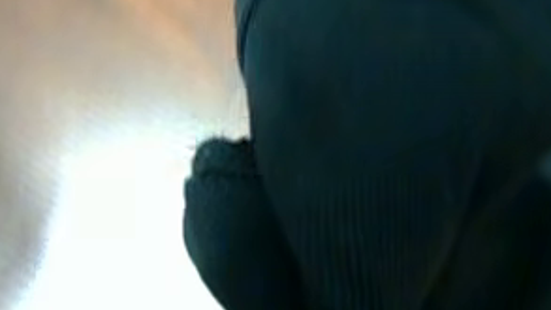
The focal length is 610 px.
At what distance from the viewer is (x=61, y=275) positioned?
1.053ft

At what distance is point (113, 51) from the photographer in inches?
11.97

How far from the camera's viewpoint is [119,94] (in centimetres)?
30.6

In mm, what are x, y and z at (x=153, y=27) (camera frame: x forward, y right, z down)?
(300, -57, -62)

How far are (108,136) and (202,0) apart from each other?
0.260ft

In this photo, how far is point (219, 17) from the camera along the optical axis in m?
0.295

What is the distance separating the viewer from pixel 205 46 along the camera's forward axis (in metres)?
0.298

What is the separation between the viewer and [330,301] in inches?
3.53

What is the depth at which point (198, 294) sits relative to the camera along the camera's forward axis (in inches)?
12.31

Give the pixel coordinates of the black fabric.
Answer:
(414, 136)

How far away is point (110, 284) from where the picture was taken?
318 mm

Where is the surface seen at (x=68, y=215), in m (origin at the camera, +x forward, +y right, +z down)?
(0.317, -0.097, 0.028)
